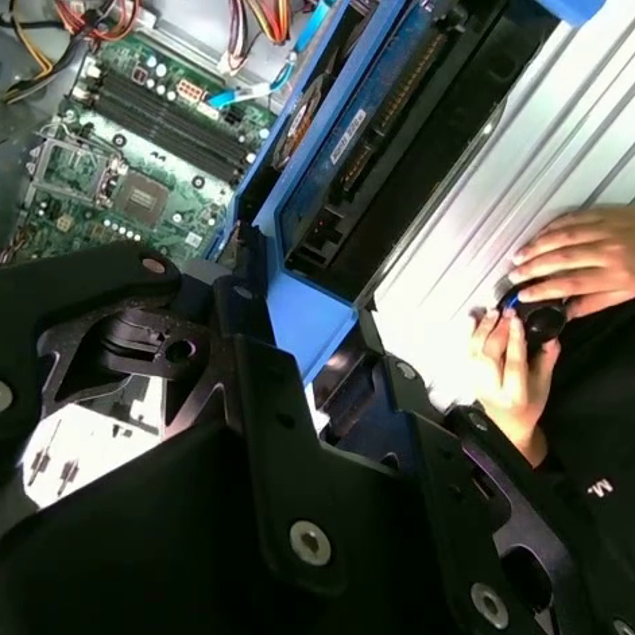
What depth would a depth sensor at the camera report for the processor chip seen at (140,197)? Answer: 0.478 m
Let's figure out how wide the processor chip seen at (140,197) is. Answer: 0.042 m
